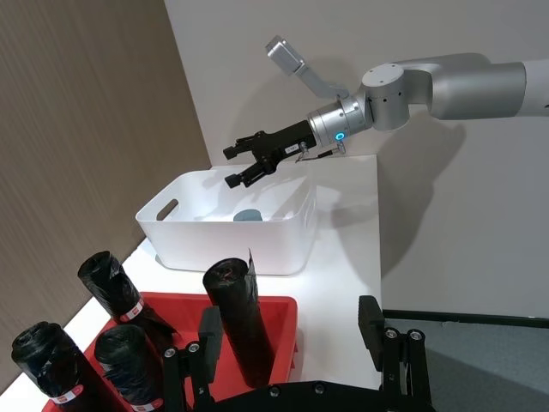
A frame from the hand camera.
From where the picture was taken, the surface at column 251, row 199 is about 731 millimetres away.
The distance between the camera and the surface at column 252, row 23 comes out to 845 millimetres.
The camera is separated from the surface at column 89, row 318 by 557 millimetres.
